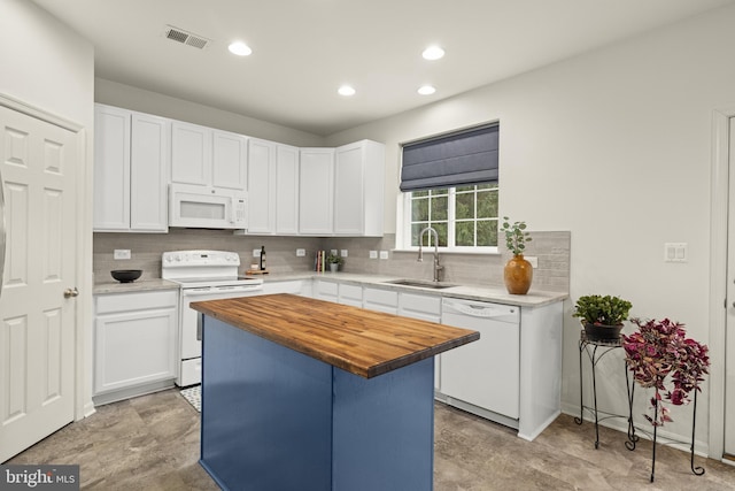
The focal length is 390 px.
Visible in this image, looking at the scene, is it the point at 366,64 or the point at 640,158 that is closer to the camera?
the point at 640,158

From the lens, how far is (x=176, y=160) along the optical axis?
11.9 ft

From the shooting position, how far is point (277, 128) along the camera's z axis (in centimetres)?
480

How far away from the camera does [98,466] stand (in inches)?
87.0

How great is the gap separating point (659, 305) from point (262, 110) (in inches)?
157

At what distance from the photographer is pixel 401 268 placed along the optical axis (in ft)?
13.9

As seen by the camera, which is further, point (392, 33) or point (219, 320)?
point (392, 33)

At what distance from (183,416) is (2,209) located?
221 centimetres

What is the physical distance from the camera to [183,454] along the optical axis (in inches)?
92.2

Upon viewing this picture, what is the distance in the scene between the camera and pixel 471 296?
2873 millimetres

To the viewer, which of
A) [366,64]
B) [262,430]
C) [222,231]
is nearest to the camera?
[262,430]

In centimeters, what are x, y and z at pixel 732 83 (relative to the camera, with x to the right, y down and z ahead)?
(218, -97, 236)

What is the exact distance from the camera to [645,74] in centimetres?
267

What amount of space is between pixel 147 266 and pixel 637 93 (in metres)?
4.27

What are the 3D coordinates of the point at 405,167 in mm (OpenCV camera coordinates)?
(416, -844, 4258)

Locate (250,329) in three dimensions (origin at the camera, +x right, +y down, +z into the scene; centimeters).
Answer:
(-48, 35, 163)

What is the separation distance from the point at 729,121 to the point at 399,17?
2099 millimetres

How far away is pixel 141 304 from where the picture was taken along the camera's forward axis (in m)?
3.16

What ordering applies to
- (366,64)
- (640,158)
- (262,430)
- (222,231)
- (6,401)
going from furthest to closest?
(222,231) → (366,64) → (640,158) → (6,401) → (262,430)

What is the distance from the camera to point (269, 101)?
4.04m

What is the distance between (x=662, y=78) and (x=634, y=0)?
0.58m

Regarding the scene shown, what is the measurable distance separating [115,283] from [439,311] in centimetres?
275

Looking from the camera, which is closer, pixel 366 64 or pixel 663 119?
pixel 663 119
